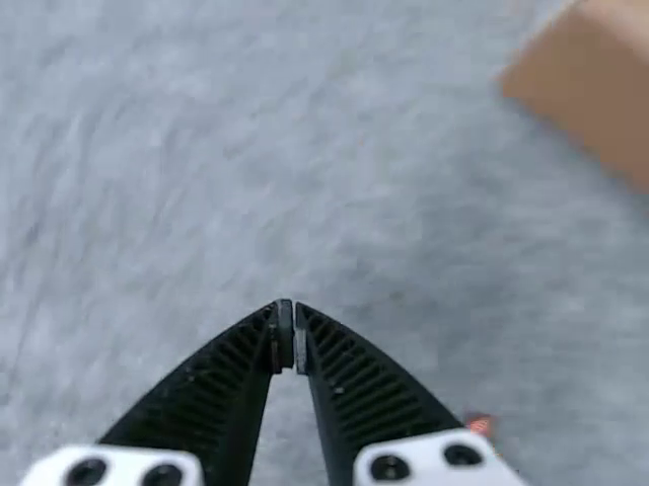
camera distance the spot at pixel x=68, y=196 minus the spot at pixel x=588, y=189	-28 mm
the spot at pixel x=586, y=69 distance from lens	187 mm
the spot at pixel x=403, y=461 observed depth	74 mm
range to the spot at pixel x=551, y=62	190 mm
